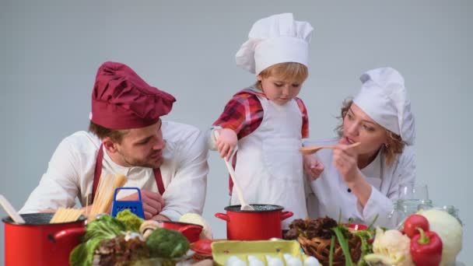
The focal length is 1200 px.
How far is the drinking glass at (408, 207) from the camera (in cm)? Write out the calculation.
Opposite edges: (391, 214), (428, 190)
Real size ≈ 13.6 cm
Size in the image = √((428 − 391)² + (214 − 190)²) = 44 px
Depth = focal length × real size / size in the image = 1200 × 13.6 / 44 = 370.9 cm
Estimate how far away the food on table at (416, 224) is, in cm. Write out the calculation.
Opposite edges: (403, 226), (429, 226)
Real size ≈ 7.3 cm
Size in the image = 429 − 403 = 26 px
Depth = focal length × real size / size in the image = 1200 × 7.3 / 26 = 336.9 cm
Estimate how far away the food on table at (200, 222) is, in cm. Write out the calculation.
Opposite edges: (183, 215), (213, 238)
Real size ≈ 11.6 cm
Size in the image = √((213 − 183)² + (238 − 215)²) = 38 px
Depth = focal length × real size / size in the image = 1200 × 11.6 / 38 = 366.3 cm
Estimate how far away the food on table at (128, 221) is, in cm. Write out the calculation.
Opposite edges: (117, 214), (139, 228)
Real size ≈ 7.3 cm
Size in the image = √((139 − 117)² + (228 − 214)²) = 26 px
Depth = focal length × real size / size in the image = 1200 × 7.3 / 26 = 336.9 cm
